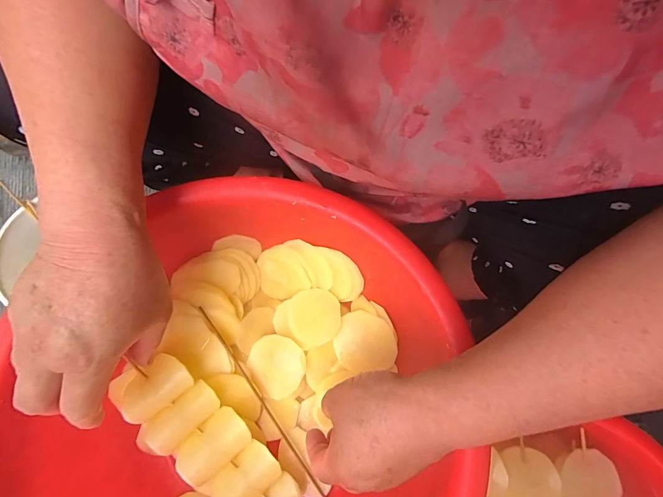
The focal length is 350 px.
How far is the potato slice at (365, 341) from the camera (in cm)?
36.0
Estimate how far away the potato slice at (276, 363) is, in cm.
35.7
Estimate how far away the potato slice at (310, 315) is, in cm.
36.7
